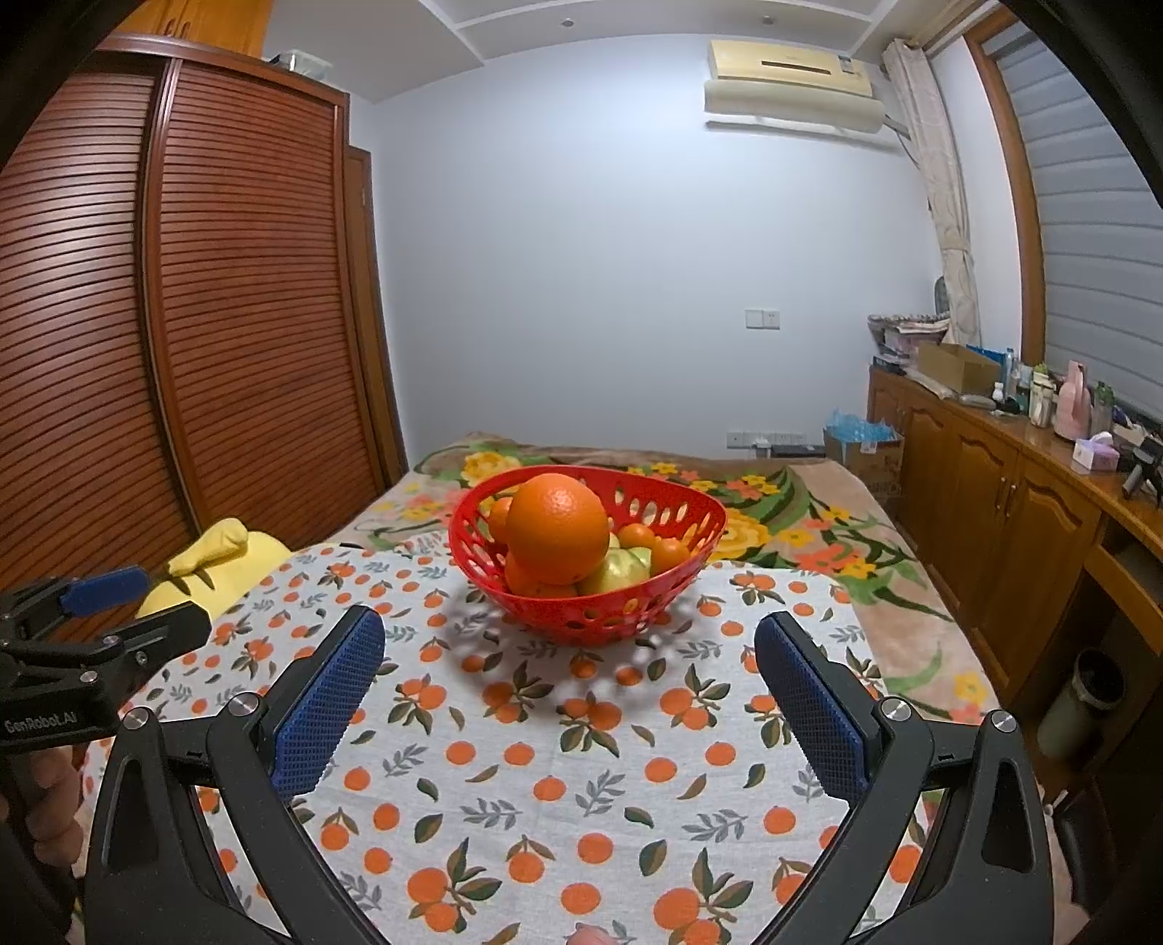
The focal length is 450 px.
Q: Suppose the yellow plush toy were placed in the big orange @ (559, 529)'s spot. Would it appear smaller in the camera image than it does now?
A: No.
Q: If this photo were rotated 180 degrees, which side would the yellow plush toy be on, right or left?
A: Right.
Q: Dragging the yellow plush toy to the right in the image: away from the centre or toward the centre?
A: Toward the centre.
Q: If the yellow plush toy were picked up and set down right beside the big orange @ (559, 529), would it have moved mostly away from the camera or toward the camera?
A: Toward the camera.
